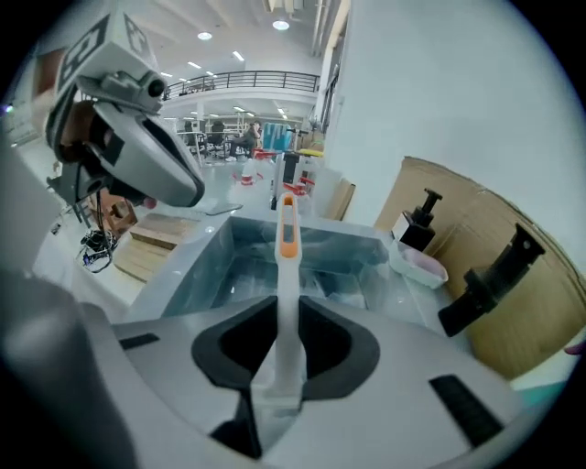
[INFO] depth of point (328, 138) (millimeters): 1586
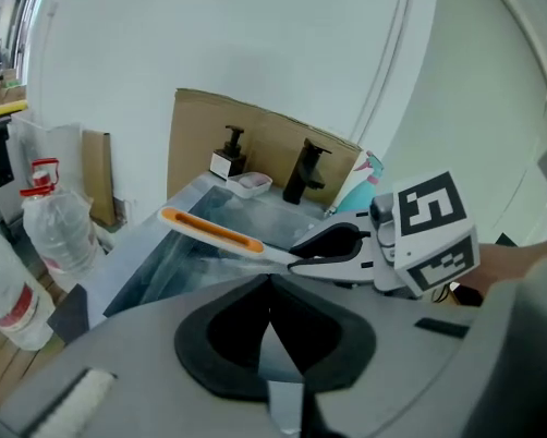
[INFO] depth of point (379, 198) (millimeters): 152
